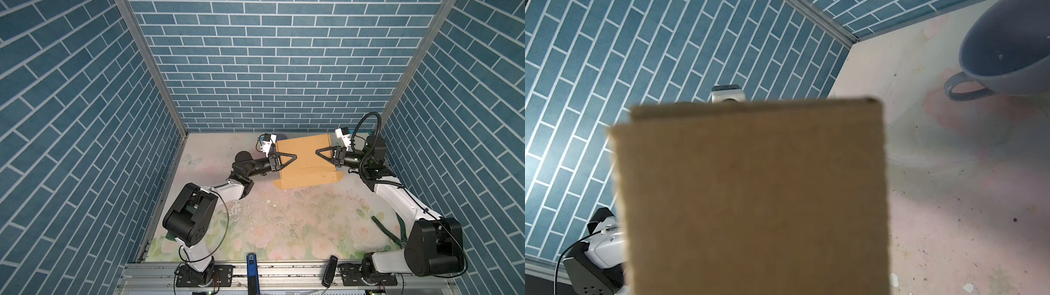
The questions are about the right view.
1. In this image, is the cup near (1035, 38) less than 62 cm from the tips of the fingers?
A. No
B. Yes
B
